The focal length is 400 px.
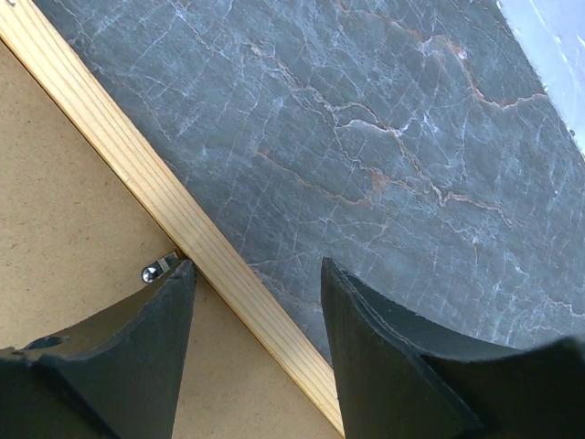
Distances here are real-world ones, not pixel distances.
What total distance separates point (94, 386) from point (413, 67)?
211mm

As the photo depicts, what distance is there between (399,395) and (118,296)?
110 mm

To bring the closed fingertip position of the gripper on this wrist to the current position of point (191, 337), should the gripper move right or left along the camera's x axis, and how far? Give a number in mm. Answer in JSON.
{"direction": "left", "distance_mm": 27}

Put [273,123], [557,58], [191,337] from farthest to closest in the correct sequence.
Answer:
[557,58] → [273,123] → [191,337]

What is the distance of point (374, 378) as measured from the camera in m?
0.082

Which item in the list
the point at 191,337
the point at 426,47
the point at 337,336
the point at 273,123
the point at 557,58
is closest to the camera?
the point at 337,336

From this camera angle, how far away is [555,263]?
0.904 feet

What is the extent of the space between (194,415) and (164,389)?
66mm

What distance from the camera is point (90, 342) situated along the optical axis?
6.9cm

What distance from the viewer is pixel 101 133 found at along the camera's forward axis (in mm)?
129

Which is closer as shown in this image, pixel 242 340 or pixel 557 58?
pixel 242 340

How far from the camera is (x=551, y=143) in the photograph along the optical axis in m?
0.269

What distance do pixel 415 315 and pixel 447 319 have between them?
155 mm

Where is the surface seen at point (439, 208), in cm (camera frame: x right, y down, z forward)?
(8.1, -0.6, 22.6)

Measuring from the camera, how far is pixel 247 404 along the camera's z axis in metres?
0.168

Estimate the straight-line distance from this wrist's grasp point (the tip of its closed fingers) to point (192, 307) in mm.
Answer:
28

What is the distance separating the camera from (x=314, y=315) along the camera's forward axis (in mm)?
191

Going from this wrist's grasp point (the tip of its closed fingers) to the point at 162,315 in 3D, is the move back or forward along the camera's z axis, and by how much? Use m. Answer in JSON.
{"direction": "back", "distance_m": 0.050}

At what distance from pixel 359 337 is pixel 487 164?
189 millimetres

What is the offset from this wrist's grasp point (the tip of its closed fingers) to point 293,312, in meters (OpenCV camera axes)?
(0.014, 0.026, 0.037)

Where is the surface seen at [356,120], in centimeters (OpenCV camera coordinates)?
(3.1, -4.9, 19.8)

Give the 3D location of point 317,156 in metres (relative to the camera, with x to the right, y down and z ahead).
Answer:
(0.012, -0.030, 0.189)

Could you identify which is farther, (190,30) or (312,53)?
(312,53)

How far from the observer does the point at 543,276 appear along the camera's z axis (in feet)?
0.886

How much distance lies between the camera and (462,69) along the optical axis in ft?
0.757

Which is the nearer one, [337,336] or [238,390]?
[337,336]

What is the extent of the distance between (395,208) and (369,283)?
4.1cm
